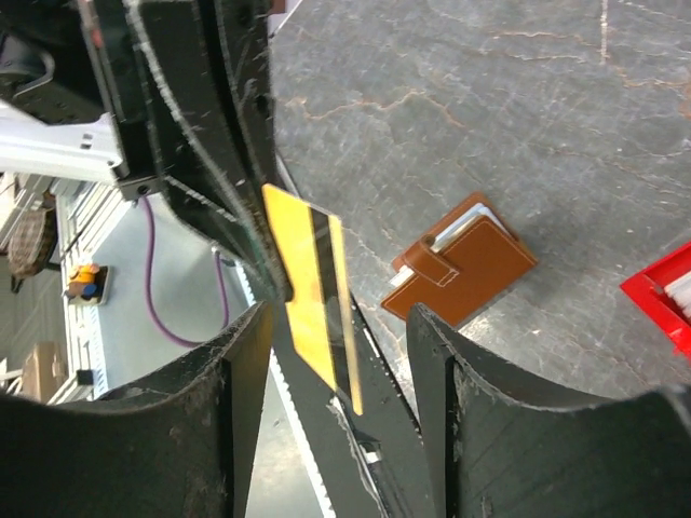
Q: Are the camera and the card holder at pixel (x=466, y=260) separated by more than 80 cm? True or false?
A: false
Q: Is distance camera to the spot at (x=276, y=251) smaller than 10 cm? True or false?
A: false
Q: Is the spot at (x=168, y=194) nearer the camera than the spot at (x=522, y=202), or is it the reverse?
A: the spot at (x=168, y=194)
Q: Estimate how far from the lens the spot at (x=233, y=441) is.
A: roughly 9.0 cm
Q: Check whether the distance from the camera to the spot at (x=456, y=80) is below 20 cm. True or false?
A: false
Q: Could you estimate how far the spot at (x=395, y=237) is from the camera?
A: roughly 41.4 cm
